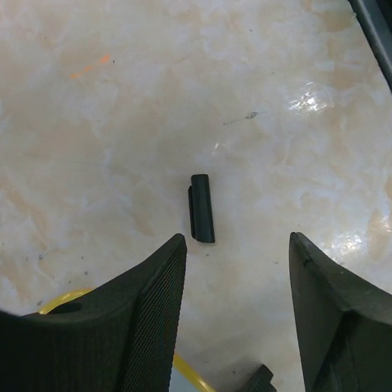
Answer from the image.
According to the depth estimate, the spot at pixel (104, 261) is 23.4 centimeters from the camera.
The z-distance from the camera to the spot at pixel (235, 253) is 21.8 centimeters.
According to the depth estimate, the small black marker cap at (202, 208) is 21.7 centimeters from the camera.
